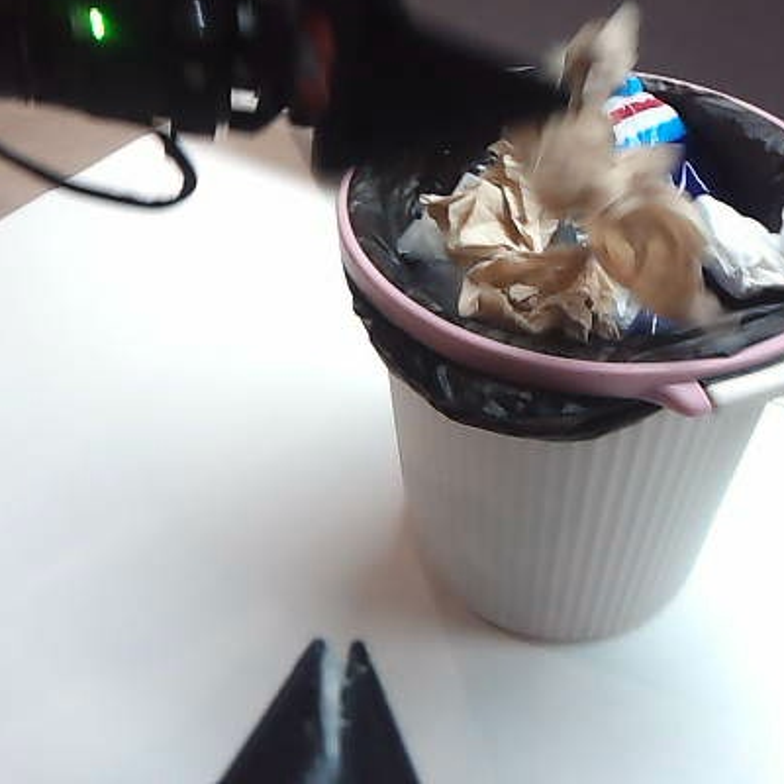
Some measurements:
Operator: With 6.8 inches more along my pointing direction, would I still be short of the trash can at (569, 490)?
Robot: yes
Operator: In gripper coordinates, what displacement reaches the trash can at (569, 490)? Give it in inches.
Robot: 2.9 right / 8.0 down / 9.7 forward
